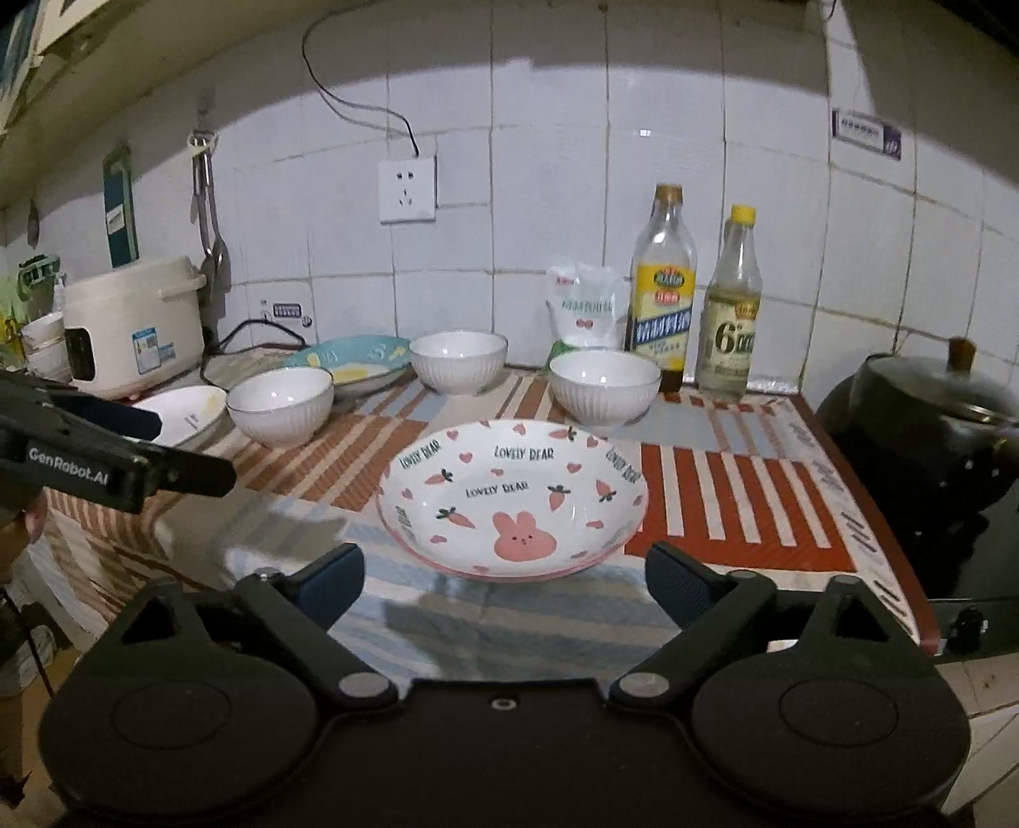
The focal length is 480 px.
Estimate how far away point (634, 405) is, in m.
0.452
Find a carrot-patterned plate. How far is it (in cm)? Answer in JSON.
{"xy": [500, 499], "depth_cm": 37.2}
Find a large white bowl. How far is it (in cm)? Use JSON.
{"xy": [606, 389], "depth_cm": 43.6}
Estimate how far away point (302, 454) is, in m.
0.449
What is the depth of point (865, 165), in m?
0.409
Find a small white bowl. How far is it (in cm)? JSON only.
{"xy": [458, 360], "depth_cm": 50.8}
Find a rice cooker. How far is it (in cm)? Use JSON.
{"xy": [132, 323], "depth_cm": 54.1}
